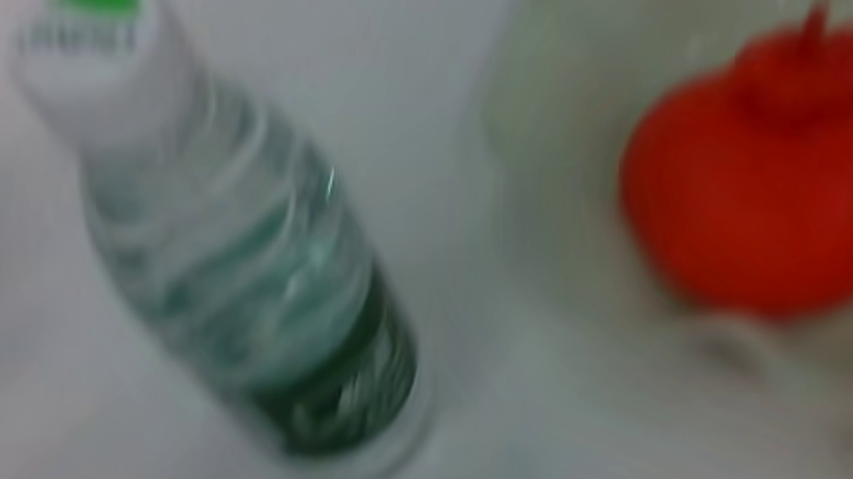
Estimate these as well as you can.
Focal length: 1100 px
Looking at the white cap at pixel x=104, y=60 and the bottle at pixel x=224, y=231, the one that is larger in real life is the bottle.
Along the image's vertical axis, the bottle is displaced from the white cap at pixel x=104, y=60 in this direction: down.
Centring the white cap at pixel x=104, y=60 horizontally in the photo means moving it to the right.
